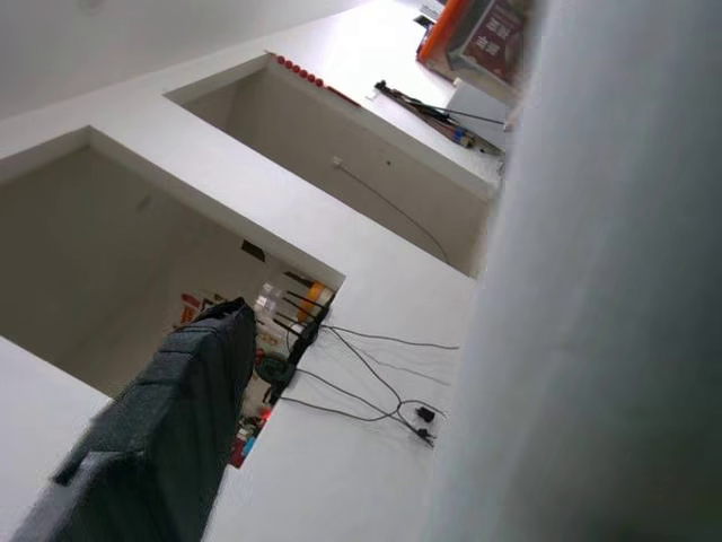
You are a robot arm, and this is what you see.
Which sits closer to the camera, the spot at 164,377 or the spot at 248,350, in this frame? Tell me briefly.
Looks like the spot at 164,377.
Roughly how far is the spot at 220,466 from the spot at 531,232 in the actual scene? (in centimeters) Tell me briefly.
Estimated: 6.6 cm.
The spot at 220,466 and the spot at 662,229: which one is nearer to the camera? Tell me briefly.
The spot at 662,229, I think.
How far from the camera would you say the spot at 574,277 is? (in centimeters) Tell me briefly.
Depth: 6.1 cm.
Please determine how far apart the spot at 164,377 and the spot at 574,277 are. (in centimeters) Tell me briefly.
Straight line: 6.4 cm.
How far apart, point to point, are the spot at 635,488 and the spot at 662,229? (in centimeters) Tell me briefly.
Approximately 3.5 cm.
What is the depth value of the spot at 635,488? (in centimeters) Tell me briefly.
I'd estimate 6.0 cm.
